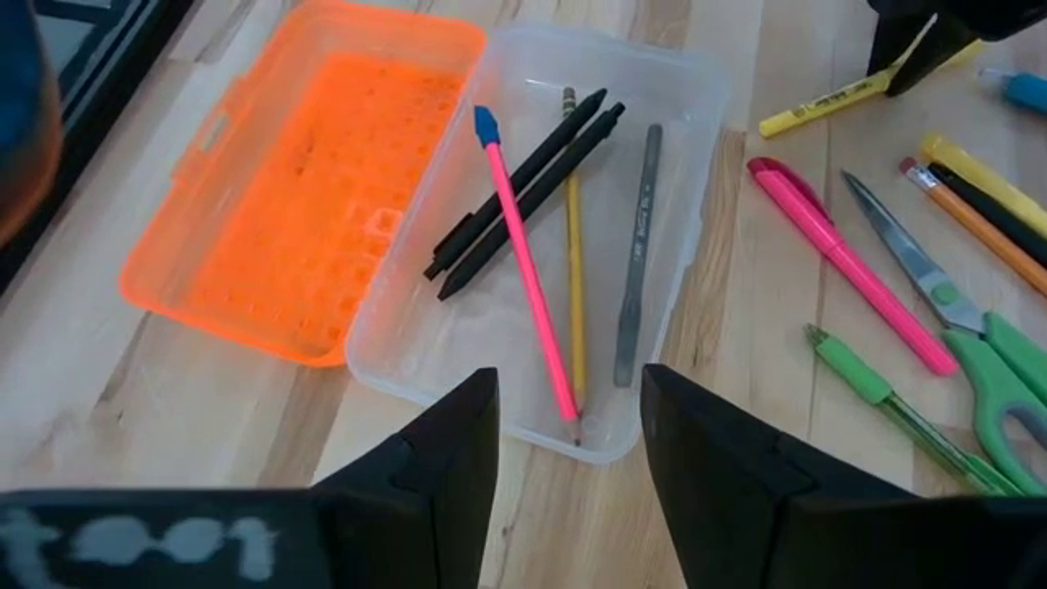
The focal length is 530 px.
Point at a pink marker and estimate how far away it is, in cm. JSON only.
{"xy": [851, 262], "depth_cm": 25.8}
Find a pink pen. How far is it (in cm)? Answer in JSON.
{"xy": [524, 262], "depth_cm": 26.0}
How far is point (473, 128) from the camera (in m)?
0.290
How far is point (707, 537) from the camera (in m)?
0.077
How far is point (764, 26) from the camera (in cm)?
33.0
